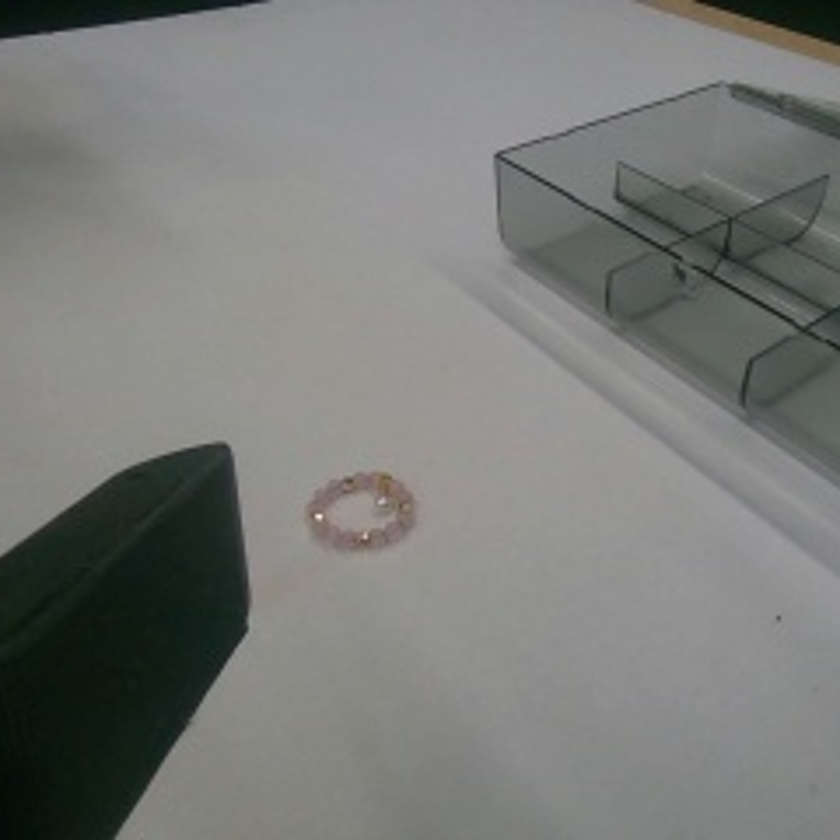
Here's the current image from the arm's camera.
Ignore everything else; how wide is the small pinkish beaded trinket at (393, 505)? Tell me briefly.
That'd be about 2.9cm.
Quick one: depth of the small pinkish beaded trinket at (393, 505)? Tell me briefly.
It's 20.7cm away.
